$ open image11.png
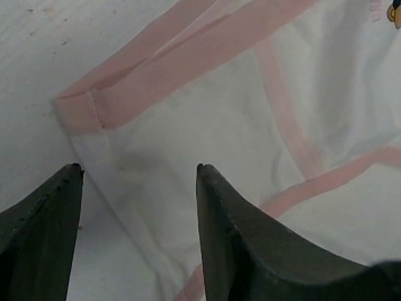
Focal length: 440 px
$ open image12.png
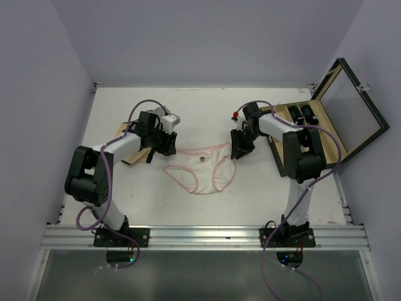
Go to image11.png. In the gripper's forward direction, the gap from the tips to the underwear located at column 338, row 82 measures 5.6 cm.
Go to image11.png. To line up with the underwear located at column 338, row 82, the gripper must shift right.
